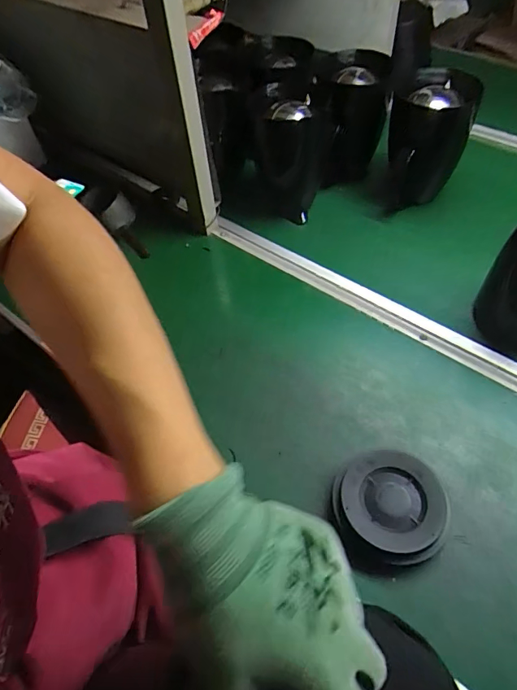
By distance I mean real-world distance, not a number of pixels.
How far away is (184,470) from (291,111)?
64.8cm

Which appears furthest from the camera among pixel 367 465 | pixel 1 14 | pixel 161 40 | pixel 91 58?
pixel 1 14

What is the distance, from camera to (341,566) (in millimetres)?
237

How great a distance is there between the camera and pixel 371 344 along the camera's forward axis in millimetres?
643

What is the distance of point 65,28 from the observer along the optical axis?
0.769 meters

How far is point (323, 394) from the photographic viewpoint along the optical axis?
0.597m

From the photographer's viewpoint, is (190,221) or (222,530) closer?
(222,530)

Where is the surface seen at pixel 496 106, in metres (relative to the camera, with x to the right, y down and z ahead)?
(0.545, -0.547, 1.045)

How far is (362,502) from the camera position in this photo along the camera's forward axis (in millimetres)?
483

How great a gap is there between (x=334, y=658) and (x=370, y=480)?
11.74 inches

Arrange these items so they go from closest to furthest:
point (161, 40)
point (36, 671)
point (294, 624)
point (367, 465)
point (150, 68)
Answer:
point (294, 624)
point (36, 671)
point (367, 465)
point (161, 40)
point (150, 68)

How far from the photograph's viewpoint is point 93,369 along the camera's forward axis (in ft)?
0.802

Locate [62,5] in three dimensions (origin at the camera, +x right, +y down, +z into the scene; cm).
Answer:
(-31.2, -54.1, 72.7)

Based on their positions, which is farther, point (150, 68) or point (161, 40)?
point (150, 68)

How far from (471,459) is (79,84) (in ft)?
3.050

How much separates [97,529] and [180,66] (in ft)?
1.946

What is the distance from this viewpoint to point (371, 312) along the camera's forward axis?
681 millimetres

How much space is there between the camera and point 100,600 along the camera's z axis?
0.341 metres

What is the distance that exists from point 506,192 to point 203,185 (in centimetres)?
53.7

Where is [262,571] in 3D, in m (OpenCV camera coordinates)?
(0.002, 0.107, 0.215)

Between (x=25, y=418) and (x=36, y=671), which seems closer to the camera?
(x=36, y=671)

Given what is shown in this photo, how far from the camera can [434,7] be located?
132.7 cm
